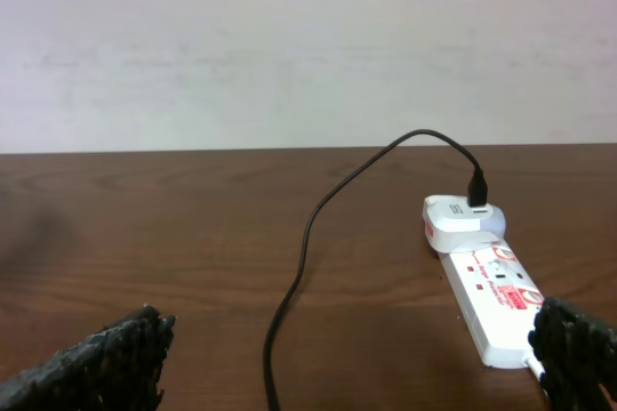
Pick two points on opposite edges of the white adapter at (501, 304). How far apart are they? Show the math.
Real span ≈ 15.5 cm
Edges: (453, 197), (529, 365)
Span in pixels = √((529 − 453)² + (365 − 197)²) = 184 px
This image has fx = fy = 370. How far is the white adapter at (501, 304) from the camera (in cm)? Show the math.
Distance = focal length × real span ÷ span in pixels = 370 × 15.5 ÷ 184 = 31.2 cm
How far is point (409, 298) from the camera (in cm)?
33.2
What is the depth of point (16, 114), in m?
0.58
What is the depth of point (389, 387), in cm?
26.0
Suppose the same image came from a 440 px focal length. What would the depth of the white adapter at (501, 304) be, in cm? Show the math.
Distance = focal length × real span ÷ span in pixels = 440 × 15.5 ÷ 184 = 37.1 cm
